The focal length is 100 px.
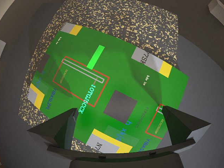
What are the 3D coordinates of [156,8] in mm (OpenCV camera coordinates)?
(90, -151, 148)

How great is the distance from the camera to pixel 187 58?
13.5 centimetres

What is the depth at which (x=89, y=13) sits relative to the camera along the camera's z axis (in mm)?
155

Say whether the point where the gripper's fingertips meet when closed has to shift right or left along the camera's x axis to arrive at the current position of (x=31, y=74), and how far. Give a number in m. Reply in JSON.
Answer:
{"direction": "left", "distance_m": 0.167}

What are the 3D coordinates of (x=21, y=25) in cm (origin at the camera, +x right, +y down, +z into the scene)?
(-160.8, -103.4, 103.5)

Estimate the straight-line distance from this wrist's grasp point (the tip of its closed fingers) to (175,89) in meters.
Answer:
0.078

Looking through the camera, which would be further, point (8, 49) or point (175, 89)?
point (8, 49)

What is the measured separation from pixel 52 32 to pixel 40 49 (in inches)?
1.62

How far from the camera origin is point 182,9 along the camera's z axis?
868 millimetres

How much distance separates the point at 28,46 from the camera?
0.160m

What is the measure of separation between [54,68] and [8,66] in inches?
7.70

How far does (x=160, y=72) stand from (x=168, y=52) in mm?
49

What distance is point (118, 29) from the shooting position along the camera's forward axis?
147 mm

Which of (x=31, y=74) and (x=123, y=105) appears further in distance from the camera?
(x=31, y=74)

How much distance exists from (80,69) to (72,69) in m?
0.012

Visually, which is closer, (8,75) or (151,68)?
(151,68)

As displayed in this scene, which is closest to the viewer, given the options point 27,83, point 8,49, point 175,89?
point 175,89

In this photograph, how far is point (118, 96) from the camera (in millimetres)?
120

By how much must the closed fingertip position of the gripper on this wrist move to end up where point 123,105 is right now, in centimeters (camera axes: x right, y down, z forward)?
(0.4, -0.5, 0.9)

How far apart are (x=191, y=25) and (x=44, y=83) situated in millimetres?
1513

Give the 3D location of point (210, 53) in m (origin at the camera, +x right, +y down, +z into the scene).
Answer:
(1.240, -0.383, 0.781)

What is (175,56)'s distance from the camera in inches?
5.35

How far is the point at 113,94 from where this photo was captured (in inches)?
4.75

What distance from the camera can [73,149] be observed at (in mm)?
130

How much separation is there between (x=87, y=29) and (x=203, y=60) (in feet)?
0.711

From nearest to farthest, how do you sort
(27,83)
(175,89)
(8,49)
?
(175,89), (27,83), (8,49)
